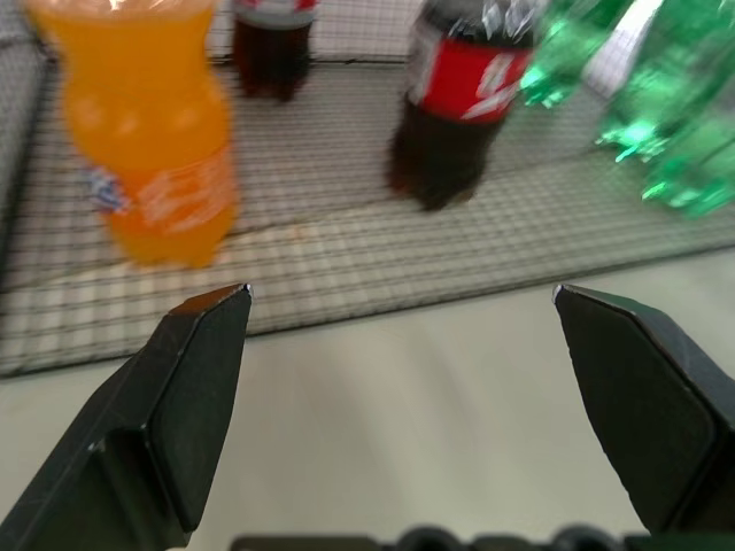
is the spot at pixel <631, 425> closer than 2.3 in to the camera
No

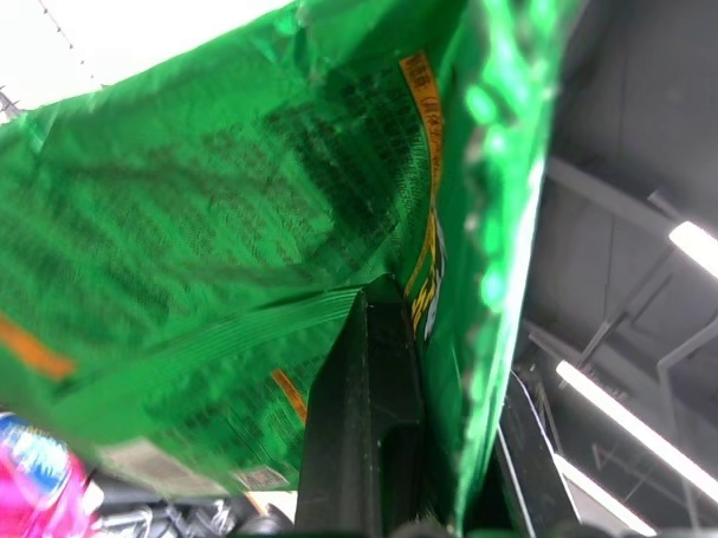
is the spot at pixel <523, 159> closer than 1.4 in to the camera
No

